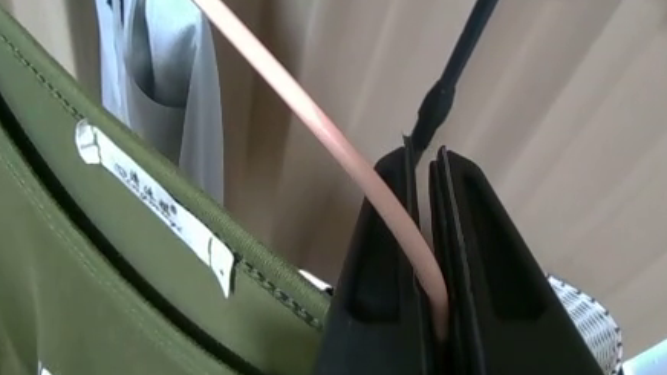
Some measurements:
Which sits closer to the camera, point <453, 63> or point <348, 100>, in this frame? point <453, 63>
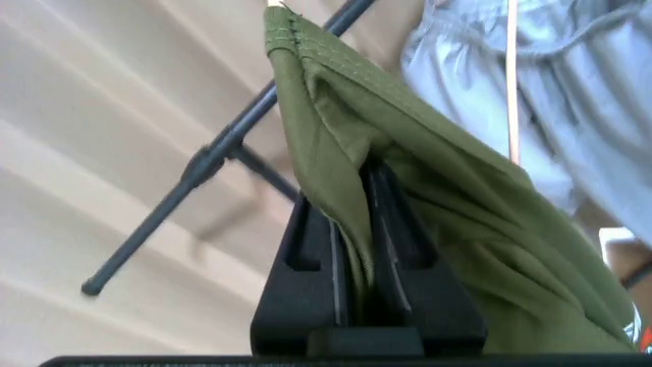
Which sits closer to the camera, point <457, 153> or point <262, 226>, in this frame? point <457, 153>
